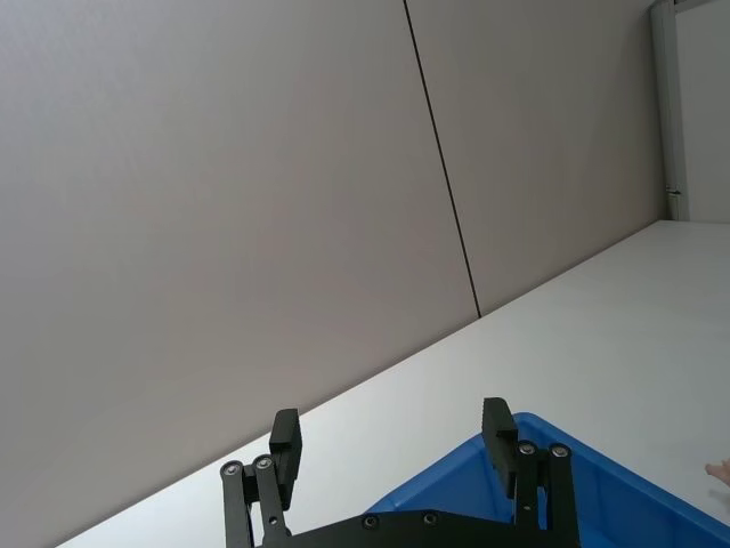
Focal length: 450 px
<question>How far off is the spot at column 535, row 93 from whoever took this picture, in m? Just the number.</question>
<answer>0.630</answer>
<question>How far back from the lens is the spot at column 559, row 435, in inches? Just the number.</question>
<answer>11.9</answer>
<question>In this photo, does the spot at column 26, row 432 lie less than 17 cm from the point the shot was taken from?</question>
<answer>no</answer>
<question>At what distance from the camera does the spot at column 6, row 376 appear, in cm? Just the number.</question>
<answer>40.1</answer>
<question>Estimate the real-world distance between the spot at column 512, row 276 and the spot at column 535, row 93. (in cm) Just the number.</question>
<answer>26.4</answer>
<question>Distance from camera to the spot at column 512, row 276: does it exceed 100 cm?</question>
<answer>no</answer>
